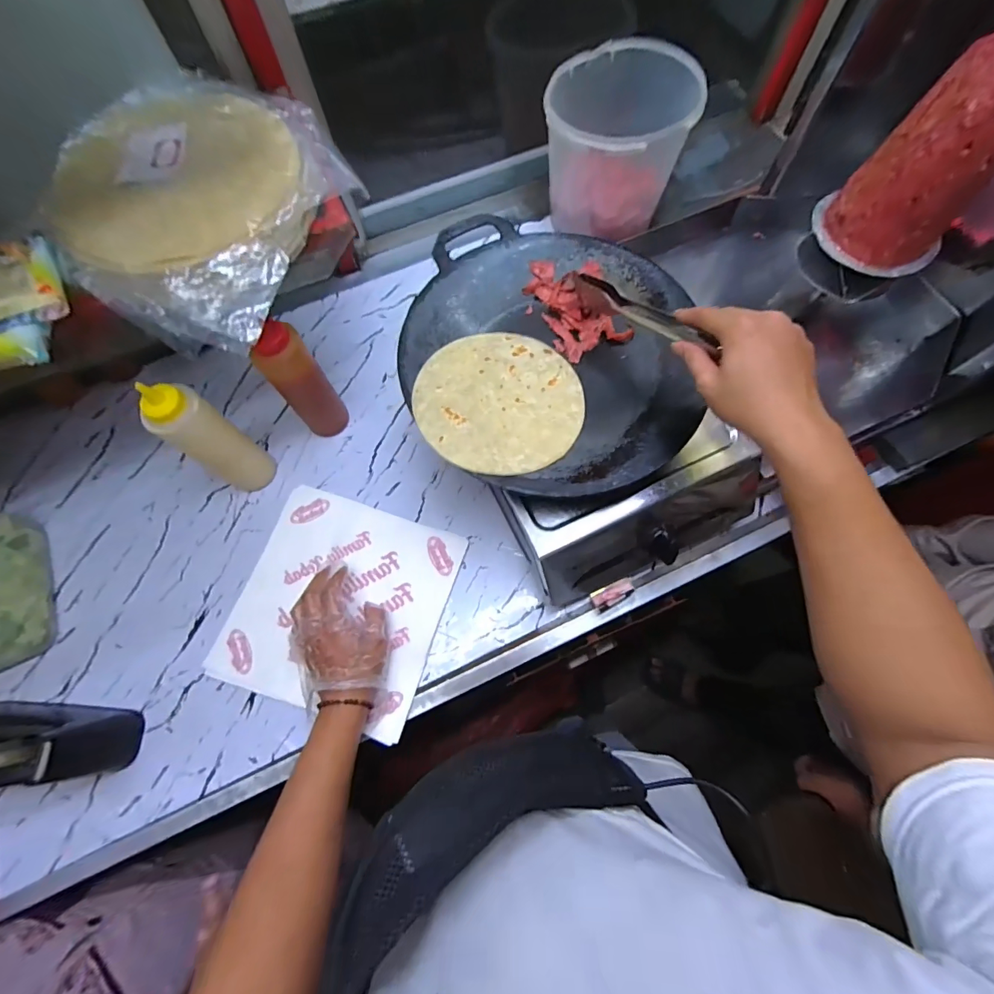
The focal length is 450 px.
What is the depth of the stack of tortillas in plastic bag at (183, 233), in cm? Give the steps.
Opposite edges: (302, 102), (136, 326)
True size ≈ 25.6 cm
Size in the image = √((302 - 136)² + (326 - 102)²) = 279 px
Distance from the camera = focal length × true size / size in the image = 450 × 25.6 / 279 = 41.3 cm
